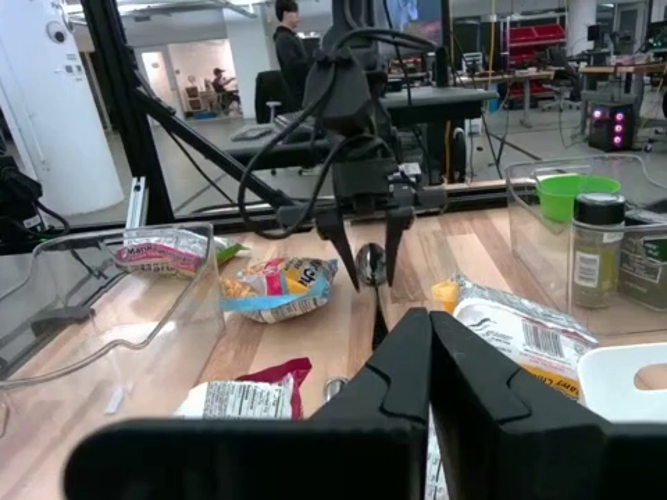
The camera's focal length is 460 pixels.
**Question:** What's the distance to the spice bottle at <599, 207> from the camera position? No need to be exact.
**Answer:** 16 inches

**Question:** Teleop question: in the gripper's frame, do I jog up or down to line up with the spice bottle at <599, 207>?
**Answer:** down

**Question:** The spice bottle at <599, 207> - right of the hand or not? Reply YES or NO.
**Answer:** YES

